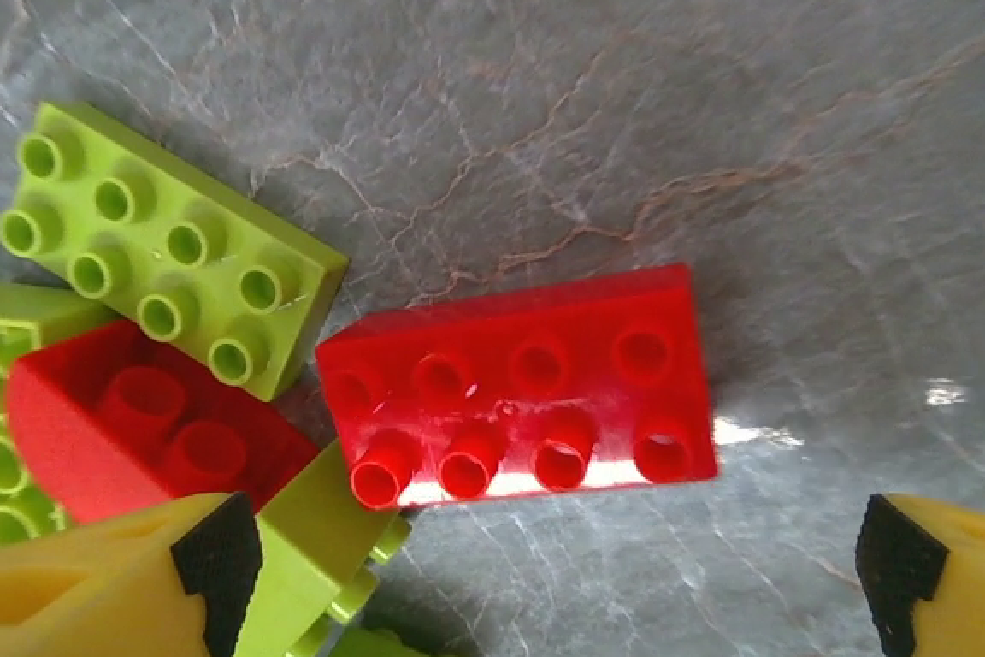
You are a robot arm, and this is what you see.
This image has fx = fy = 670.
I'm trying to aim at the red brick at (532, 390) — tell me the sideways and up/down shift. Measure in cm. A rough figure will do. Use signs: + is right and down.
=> 0, -1
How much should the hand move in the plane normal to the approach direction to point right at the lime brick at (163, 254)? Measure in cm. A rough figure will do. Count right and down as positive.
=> -7, -2
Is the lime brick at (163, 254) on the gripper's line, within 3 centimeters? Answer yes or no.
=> No.
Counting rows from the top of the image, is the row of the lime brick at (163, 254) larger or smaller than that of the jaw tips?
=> Smaller.
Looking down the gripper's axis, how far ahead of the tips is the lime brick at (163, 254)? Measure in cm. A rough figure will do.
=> 5
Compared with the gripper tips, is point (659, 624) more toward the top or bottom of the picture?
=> Bottom.
